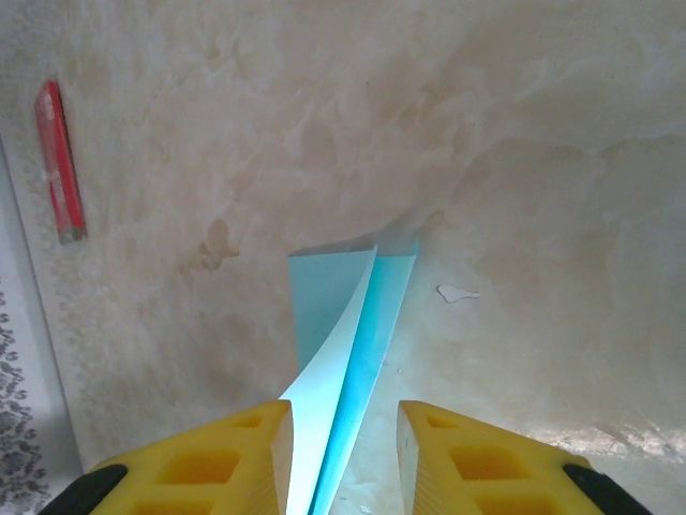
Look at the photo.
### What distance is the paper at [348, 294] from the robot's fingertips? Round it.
10 cm, roughly.

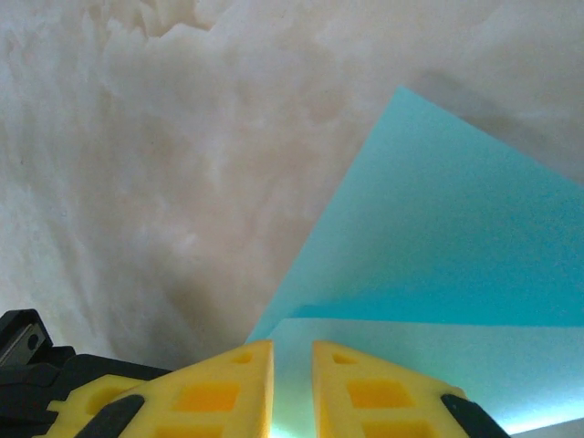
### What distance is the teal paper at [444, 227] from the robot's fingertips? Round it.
5 cm, roughly.

